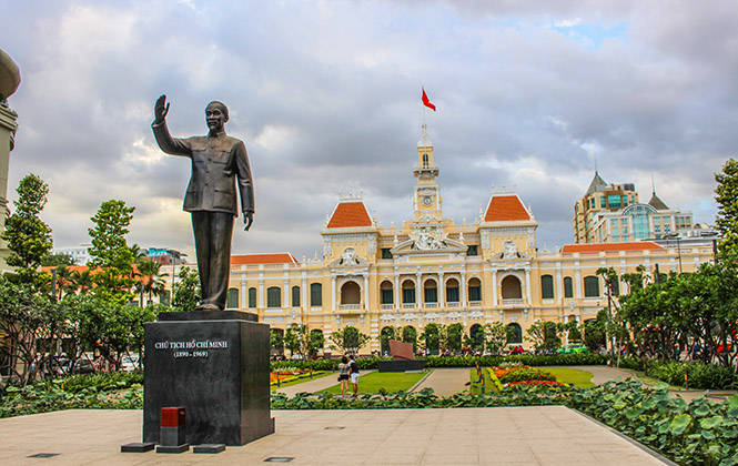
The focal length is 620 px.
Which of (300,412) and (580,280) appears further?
(580,280)

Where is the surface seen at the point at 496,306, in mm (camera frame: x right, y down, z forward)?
(11319, 6545, 55094)

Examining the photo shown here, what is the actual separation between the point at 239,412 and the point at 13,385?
44.0 feet

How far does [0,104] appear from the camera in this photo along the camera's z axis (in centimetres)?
2234

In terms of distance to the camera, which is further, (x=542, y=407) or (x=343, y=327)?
(x=343, y=327)

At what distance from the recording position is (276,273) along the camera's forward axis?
6003cm

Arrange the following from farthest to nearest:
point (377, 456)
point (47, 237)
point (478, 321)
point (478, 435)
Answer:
point (478, 321)
point (47, 237)
point (478, 435)
point (377, 456)

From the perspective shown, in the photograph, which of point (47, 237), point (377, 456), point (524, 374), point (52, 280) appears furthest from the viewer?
point (52, 280)

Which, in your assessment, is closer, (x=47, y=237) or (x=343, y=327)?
(x=47, y=237)

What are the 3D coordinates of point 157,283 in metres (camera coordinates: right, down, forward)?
(-17.22, 4.10, 50.47)

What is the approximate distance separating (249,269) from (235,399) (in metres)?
52.7

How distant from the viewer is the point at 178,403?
8.77 m

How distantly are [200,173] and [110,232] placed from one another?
28.2 metres

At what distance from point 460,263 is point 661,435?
48627 millimetres

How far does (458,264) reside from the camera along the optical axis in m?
56.8

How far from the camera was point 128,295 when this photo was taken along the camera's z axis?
35.2m

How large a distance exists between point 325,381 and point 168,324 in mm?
21393

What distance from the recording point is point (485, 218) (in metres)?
58.6

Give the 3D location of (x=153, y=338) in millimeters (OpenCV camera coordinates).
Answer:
(-3141, 1546, 9062)

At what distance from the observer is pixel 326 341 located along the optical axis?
187ft

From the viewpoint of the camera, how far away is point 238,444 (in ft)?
28.1

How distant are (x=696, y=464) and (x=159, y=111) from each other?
28.2 feet

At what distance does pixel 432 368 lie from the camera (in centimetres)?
3800
